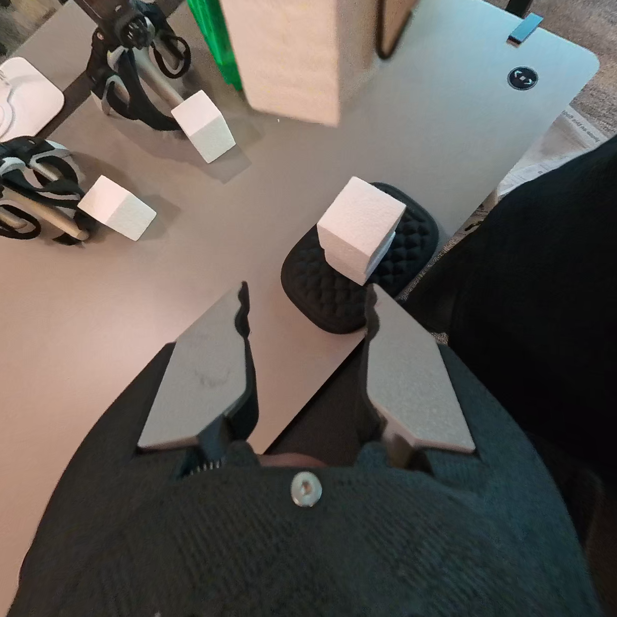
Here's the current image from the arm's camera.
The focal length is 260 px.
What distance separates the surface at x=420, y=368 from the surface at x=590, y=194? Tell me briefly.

My estimate is 19.2 centimeters.

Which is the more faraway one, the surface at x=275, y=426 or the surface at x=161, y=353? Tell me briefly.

The surface at x=275, y=426 is further.

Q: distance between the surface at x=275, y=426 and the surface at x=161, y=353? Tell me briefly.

23.7 centimeters

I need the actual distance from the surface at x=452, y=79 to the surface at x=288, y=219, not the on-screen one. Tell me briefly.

Looks like 28.5 centimeters.

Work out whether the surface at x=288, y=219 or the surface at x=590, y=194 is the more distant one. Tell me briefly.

The surface at x=288, y=219 lies farther out.

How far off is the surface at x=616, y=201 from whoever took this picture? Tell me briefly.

Depth: 15.2 centimeters.

